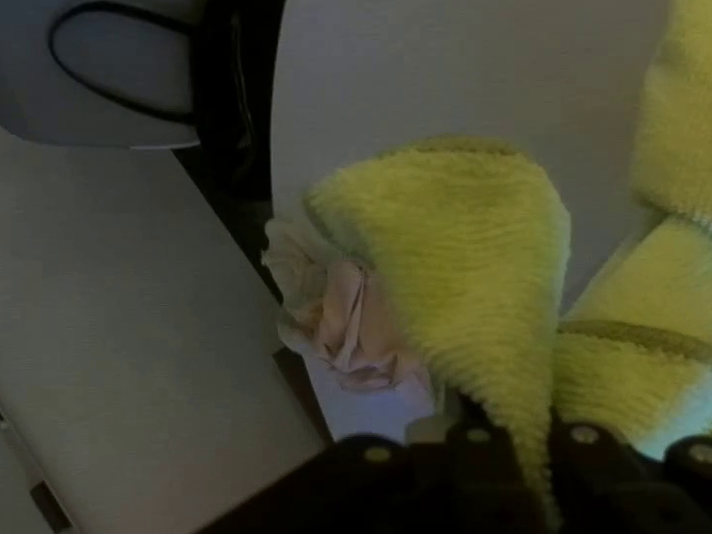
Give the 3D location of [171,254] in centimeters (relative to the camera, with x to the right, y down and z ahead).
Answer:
(-53.3, -3.4, 208.8)

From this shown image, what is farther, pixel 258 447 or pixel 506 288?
pixel 258 447

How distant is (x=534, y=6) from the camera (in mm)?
573

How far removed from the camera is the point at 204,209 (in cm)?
222.1

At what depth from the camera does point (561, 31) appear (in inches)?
22.20

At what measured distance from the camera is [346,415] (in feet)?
3.078

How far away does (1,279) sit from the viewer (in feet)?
6.111

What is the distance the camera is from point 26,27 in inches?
37.21

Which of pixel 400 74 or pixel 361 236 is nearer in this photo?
pixel 361 236

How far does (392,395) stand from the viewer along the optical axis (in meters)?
0.826

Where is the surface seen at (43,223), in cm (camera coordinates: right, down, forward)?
(-85.1, -11.8, 197.6)

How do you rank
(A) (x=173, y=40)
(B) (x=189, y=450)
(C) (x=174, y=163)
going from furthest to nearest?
(C) (x=174, y=163) > (B) (x=189, y=450) > (A) (x=173, y=40)

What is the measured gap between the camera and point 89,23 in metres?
0.972

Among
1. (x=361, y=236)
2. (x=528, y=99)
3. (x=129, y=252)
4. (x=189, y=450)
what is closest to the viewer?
(x=361, y=236)

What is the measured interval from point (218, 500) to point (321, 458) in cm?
184.6

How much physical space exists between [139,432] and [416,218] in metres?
1.804

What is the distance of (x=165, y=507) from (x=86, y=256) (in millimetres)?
712

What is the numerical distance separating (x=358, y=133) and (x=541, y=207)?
63.0 cm

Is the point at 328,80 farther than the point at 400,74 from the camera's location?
Yes

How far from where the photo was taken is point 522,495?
3.96 inches

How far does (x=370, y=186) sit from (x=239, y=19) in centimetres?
86.1

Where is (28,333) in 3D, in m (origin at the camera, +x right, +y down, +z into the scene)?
(-0.829, 0.169, 1.825)

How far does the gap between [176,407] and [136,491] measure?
232 millimetres
